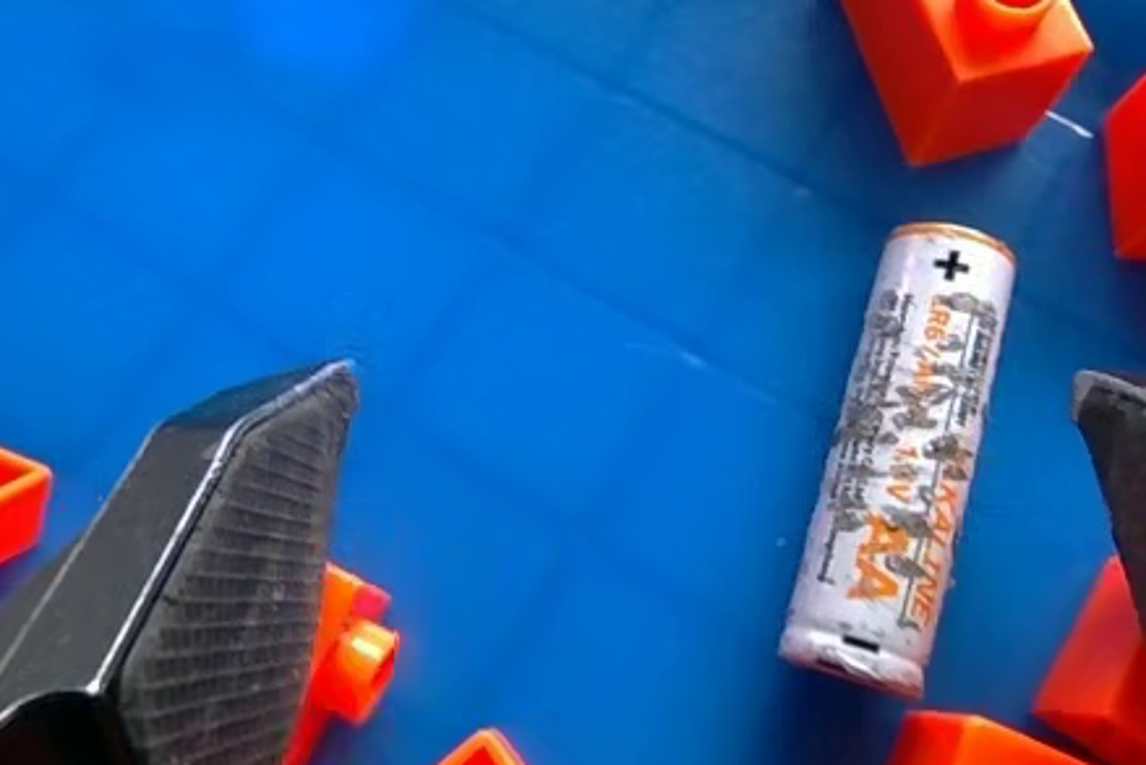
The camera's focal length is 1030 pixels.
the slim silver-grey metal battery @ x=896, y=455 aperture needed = 1.5 cm
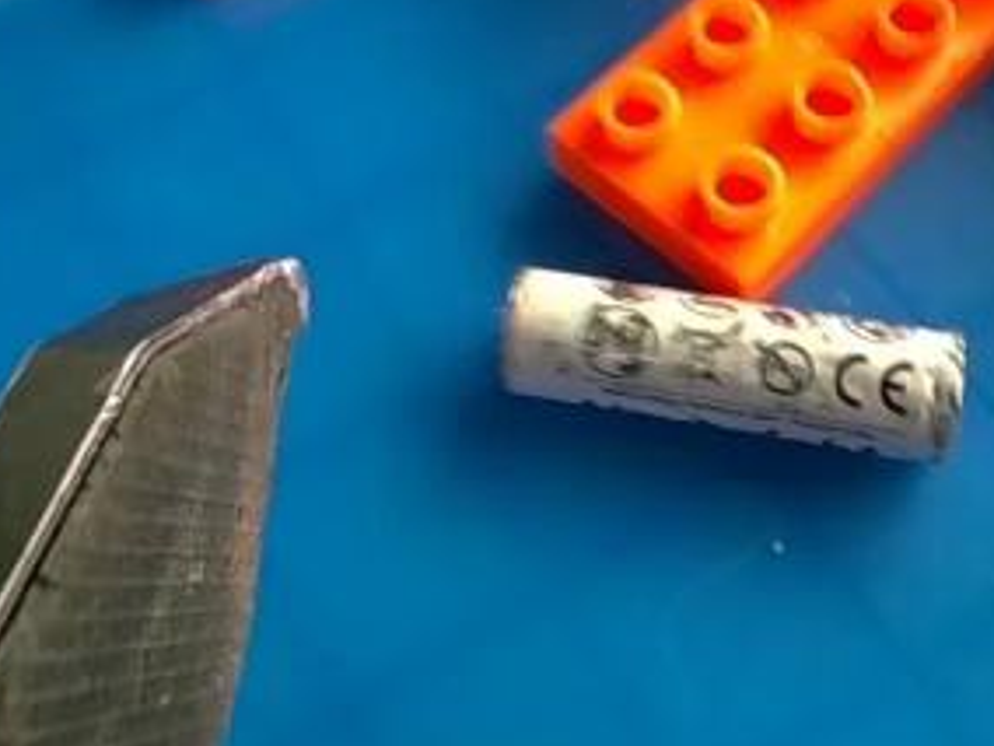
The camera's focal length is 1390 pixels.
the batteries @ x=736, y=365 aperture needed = 1.4 cm
